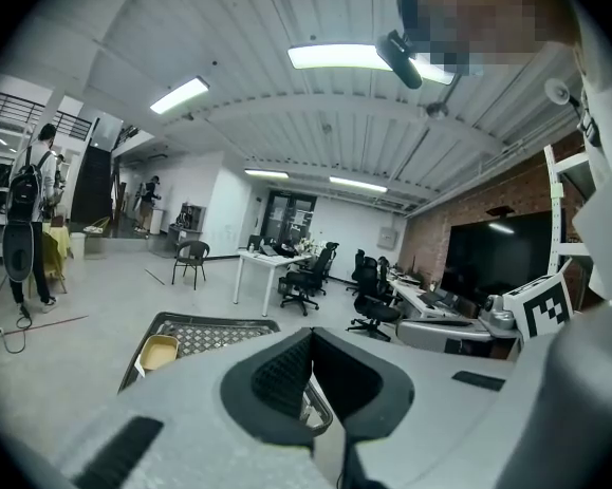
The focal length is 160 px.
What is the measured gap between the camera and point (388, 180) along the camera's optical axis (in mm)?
3106

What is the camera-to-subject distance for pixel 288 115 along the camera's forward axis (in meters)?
2.015

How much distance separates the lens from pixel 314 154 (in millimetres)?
3072

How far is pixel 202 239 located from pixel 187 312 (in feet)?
7.748

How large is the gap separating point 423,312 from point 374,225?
11.350ft

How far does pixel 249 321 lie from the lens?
0.783m

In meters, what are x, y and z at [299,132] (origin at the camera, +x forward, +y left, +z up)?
(2.400, 0.114, 1.903)

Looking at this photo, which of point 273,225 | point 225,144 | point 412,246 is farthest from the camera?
point 273,225

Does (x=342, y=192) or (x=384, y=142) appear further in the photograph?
(x=342, y=192)

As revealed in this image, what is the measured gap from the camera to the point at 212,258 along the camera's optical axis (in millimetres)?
3835

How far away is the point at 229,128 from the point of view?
2499 mm

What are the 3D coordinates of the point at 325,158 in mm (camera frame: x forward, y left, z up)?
(3153, -396, 1823)

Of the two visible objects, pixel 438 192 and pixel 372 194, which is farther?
pixel 372 194

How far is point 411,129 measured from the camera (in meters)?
1.615

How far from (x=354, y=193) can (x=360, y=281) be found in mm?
3117

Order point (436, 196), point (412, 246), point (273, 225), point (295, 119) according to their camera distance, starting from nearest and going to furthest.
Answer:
1. point (295, 119)
2. point (436, 196)
3. point (412, 246)
4. point (273, 225)

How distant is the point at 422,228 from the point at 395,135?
2.396 metres

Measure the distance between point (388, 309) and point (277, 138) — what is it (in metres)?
3.452

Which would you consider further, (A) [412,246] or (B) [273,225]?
(B) [273,225]

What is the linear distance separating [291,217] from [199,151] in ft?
10.676

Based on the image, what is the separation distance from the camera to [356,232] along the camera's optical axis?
14.922 ft

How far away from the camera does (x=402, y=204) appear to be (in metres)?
4.141

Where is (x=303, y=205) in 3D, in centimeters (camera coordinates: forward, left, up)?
(478.8, 6.7, 119.6)
